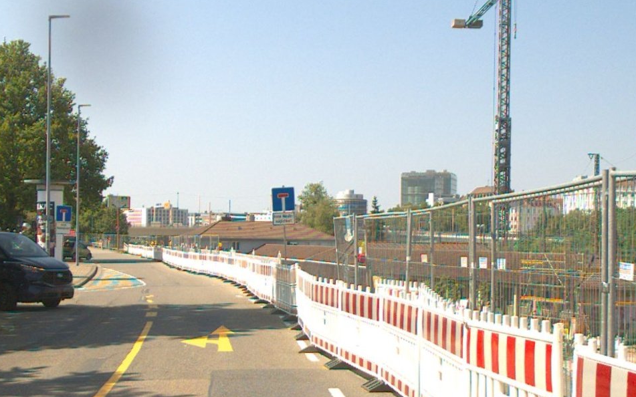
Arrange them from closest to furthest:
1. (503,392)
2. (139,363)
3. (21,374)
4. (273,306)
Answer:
(503,392), (21,374), (139,363), (273,306)

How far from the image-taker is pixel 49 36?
4267 cm

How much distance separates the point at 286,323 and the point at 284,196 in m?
6.95

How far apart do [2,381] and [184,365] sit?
250 centimetres

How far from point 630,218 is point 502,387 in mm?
1420

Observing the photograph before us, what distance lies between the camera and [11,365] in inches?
601

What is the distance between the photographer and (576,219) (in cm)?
728

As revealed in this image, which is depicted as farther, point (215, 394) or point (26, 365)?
point (26, 365)

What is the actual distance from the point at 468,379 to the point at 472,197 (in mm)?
2350

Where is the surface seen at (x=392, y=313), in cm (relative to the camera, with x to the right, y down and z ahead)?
(80, 119, 1173)

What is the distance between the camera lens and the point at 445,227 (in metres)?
11.1

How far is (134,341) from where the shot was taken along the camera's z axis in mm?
18443

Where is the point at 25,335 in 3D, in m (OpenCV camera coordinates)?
(-5.64, 2.51, 20.59)

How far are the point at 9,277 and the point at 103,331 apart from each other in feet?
22.5

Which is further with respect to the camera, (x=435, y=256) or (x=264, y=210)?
(x=264, y=210)

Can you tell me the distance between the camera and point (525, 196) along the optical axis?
27.8 feet

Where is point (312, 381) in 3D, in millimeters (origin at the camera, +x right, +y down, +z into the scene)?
(-68, 2106, 12967)

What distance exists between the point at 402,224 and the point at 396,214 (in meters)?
0.15

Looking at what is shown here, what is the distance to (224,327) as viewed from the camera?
2122 cm

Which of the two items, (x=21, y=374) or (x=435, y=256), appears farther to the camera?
(x=21, y=374)

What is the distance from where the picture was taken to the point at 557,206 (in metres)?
8.15

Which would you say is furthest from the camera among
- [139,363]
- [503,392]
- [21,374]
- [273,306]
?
[273,306]

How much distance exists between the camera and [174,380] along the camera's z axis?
13.0m
